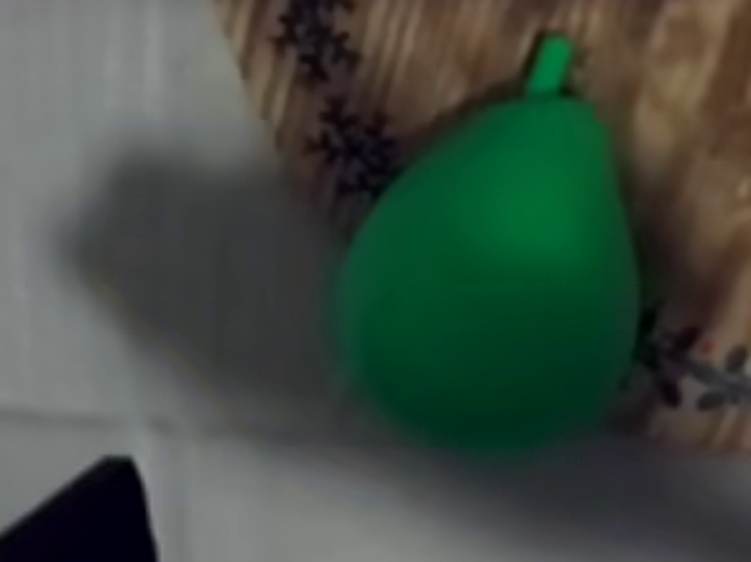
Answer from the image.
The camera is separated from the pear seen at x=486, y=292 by 19 centimeters.
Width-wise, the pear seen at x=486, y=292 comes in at 6 centimeters.
